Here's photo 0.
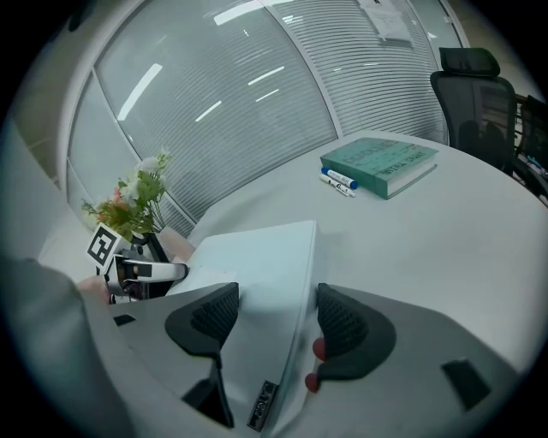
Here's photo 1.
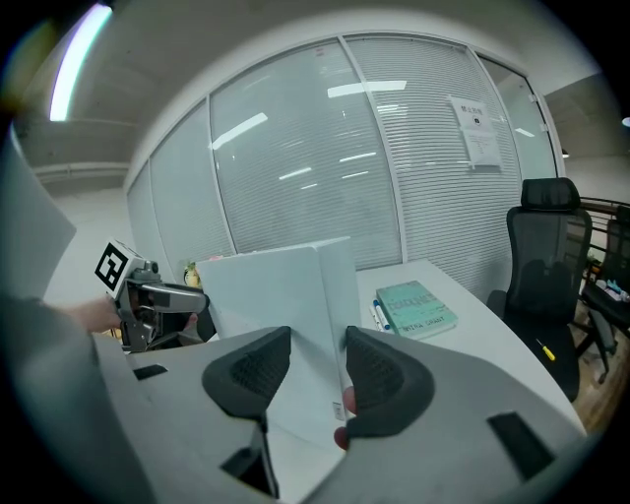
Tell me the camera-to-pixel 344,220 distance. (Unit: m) 0.847
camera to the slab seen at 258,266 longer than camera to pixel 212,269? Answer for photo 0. no
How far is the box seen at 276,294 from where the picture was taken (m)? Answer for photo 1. 0.107
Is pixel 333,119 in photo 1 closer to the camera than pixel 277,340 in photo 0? no
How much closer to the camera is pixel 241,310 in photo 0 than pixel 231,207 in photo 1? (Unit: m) 0.861
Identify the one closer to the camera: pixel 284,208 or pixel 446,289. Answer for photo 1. pixel 446,289
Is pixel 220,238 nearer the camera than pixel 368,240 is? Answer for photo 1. no
